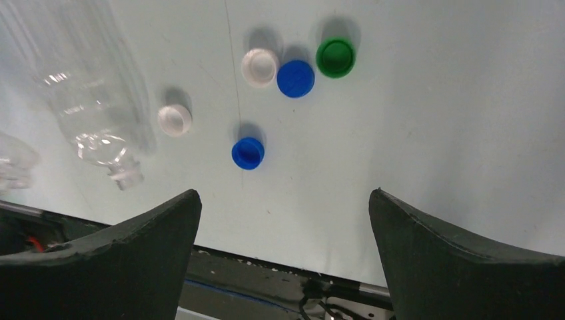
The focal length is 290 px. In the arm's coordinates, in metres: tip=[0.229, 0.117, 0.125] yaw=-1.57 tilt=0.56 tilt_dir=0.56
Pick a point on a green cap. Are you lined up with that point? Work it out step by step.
Green cap: at (336, 50)
Going straight down, the gripper lands at: (328, 128)
Error right in the image ≈ 0.004 m
Error up in the image ≈ 0.065 m
Image right, in the arm's axes = (cos(yaw), sin(yaw)) = (cos(-1.57), sin(-1.57)) = (0.001, -1.000)
Image up, in the arm's axes = (-sin(yaw), cos(yaw)) = (1.000, 0.001)
Move = error right × image right + error up × image up = 0.004 × (0.001, -1.000) + 0.065 × (1.000, 0.001) = (0.065, -0.004) m
Goal = tip + move = (0.229, 0.117) + (0.065, -0.004) = (0.294, 0.113) m
Length of the move = √(0.065² + (-0.004)²) = 0.065 m
Lined up (within 0.02 m)? 0.065 ≥ 0.02, so no
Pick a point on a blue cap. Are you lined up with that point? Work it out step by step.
Blue cap: at (295, 77)
Going straight down, the gripper lands at: (328, 128)
Error right in the image ≈ -0.027 m
Error up in the image ≈ 0.044 m
Image right, in the arm's axes = (cos(yaw), sin(yaw)) = (cos(-1.57), sin(-1.57)) = (0.001, -1.000)
Image up, in the arm's axes = (-sin(yaw), cos(yaw)) = (1.000, 0.001)
Move = error right × image right + error up × image up = -0.027 × (0.001, -1.000) + 0.044 × (1.000, 0.001) = (0.044, 0.027) m
Goal = tip + move = (0.229, 0.117) + (0.044, 0.027) = (0.273, 0.144) m
Length of the move = √(0.044² + 0.027²) = 0.052 m
Lined up (within 0.02 m)? 0.052 ≥ 0.02, so no
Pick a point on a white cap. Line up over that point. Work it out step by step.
White cap: at (260, 63)
Going straight down, the gripper lands at: (328, 128)
Error right in the image ≈ -0.059 m
Error up in the image ≈ 0.054 m
Image right, in the arm's axes = (cos(yaw), sin(yaw)) = (cos(-1.57), sin(-1.57)) = (0.001, -1.000)
Image up, in the arm's axes = (-sin(yaw), cos(yaw)) = (1.000, 0.001)
Move = error right × image right + error up × image up = -0.059 × (0.001, -1.000) + 0.054 × (1.000, 0.001) = (0.054, 0.059) m
Goal = tip + move = (0.229, 0.117) + (0.054, 0.059) = (0.283, 0.176) m
Length of the move = √(0.054² + 0.059²) = 0.080 m
Already lined up (within 0.02 m)? 0.080 ≥ 0.02, so no
